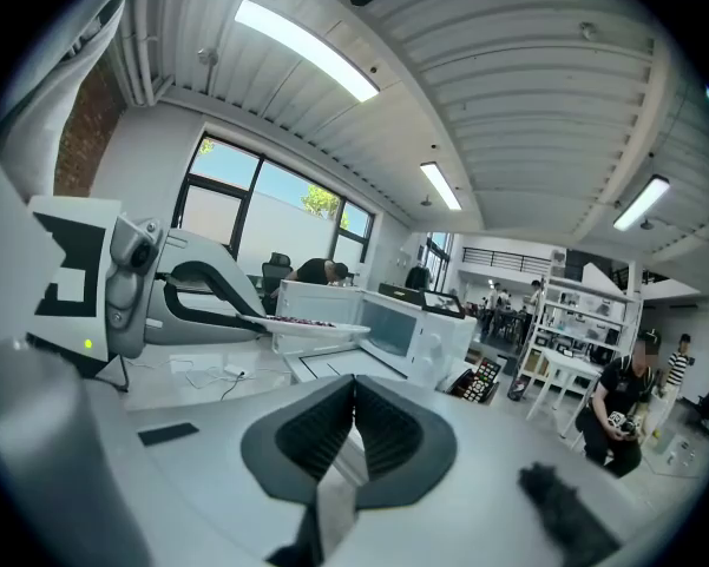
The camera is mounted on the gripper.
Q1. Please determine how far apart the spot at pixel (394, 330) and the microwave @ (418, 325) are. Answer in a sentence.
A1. The segment joining the spot at pixel (394, 330) and the microwave @ (418, 325) has a length of 12.5 inches.

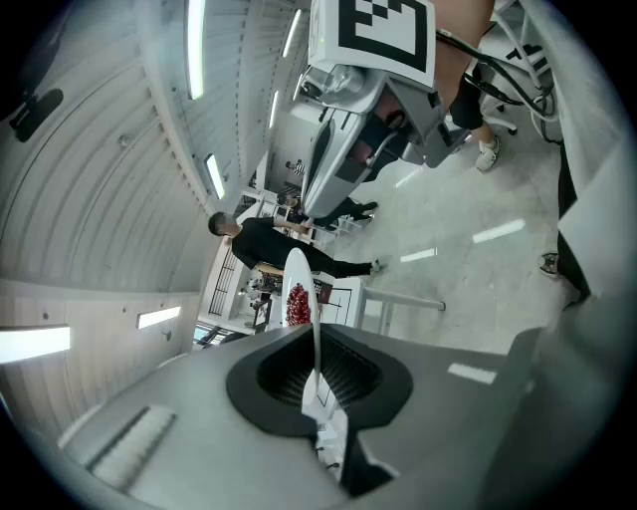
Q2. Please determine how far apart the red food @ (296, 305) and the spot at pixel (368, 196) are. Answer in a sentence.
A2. The segment joining the red food @ (296, 305) and the spot at pixel (368, 196) has a length of 94.2 inches.

